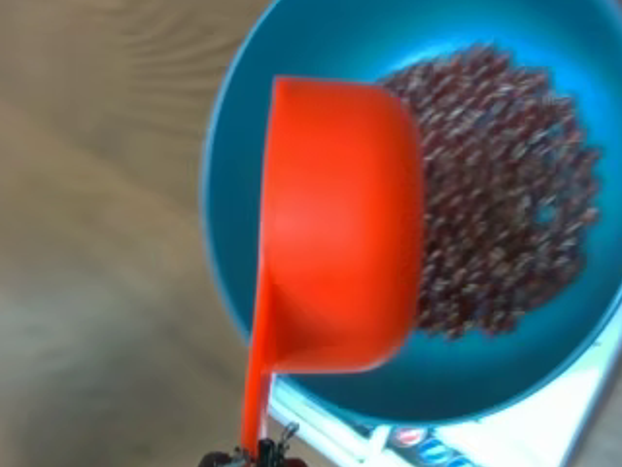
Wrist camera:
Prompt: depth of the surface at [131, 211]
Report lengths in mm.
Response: 453 mm.

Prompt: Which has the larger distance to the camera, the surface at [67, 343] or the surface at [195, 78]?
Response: The surface at [67, 343].

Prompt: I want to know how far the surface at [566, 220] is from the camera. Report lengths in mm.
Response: 233 mm.

